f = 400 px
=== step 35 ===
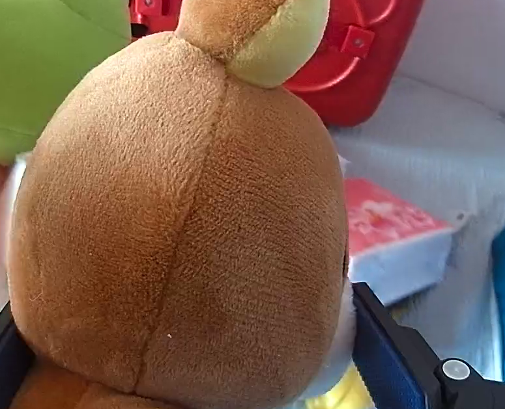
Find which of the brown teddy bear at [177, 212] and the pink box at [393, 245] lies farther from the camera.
pink box
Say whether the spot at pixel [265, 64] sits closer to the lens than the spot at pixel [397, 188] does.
Yes.
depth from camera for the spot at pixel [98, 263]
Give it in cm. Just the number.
7.3
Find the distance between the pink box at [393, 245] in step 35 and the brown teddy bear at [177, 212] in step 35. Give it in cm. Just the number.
20.2
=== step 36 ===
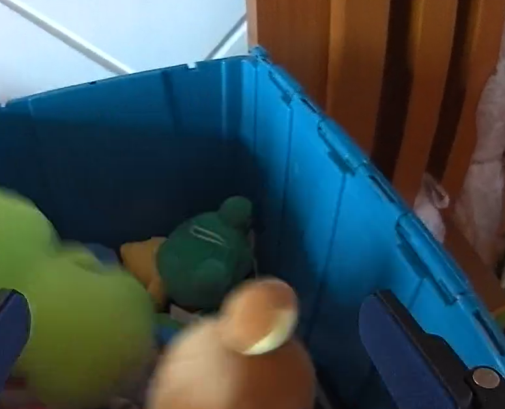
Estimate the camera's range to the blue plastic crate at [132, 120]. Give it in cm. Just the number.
45.3
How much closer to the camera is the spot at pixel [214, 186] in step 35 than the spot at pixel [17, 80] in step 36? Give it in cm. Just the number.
51.1
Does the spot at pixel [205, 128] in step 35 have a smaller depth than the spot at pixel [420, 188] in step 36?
Yes.
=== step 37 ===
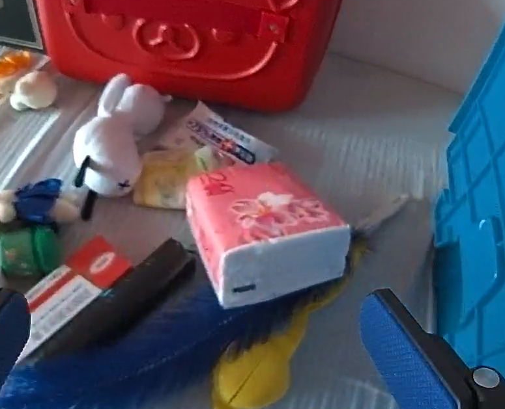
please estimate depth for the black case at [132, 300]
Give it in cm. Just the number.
28.0
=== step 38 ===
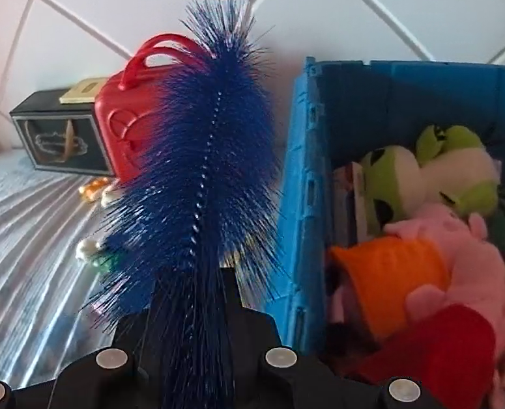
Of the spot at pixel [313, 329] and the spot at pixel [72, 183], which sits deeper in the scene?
spot at pixel [72, 183]
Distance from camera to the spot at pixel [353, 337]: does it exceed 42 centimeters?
No.
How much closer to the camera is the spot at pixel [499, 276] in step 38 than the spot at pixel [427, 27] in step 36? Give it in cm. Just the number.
25.7
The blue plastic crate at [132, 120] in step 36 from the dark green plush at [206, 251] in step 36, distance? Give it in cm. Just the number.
17.7
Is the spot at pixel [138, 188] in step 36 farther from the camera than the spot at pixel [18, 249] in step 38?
No.
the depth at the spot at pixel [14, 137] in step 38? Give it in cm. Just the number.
104.1
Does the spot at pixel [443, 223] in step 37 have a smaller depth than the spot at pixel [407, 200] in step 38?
Yes.
